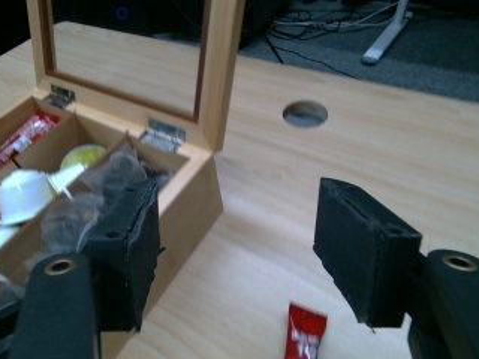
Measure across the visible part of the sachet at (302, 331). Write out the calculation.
Physical size ≈ 2.4 cm
Edges: (288, 330), (324, 333)
Size in pixels = √((324 - 288)² + (333 - 330)²) = 36 px
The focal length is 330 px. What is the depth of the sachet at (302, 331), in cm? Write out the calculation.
Depth = focal length × physical size / size in pixels = 330 × 2.4 / 36 = 22.0 cm
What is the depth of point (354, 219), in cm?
7.9
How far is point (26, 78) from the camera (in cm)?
51.5
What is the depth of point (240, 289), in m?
0.247
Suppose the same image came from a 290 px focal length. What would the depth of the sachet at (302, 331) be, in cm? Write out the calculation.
Depth = focal length × physical size / size in pixels = 290 × 2.4 / 36 = 19.3 cm
